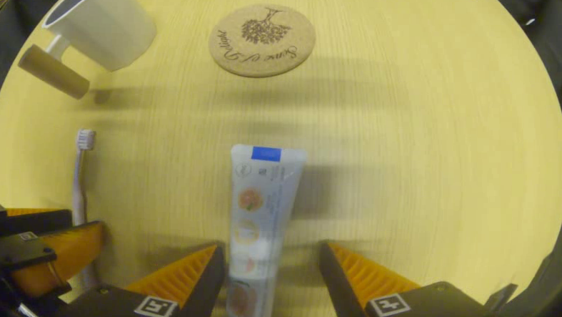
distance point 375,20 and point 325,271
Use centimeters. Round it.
24
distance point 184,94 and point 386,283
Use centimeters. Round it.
19
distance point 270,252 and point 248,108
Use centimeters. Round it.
11
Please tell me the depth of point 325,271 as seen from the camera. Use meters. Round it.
0.12
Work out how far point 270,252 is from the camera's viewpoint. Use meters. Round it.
0.13
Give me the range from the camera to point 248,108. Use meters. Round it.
0.15
